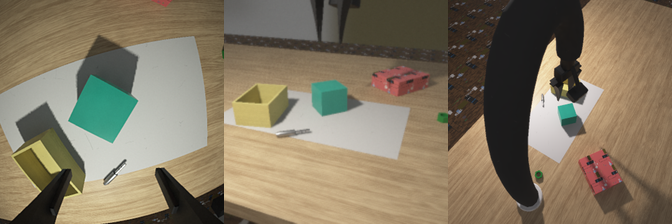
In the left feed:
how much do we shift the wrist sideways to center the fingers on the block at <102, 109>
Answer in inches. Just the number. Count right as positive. -0.5
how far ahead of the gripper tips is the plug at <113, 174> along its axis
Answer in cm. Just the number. 15.7
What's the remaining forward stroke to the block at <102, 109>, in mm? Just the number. 100
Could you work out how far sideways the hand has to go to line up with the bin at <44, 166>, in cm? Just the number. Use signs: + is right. -14.2
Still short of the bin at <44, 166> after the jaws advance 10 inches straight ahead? No.
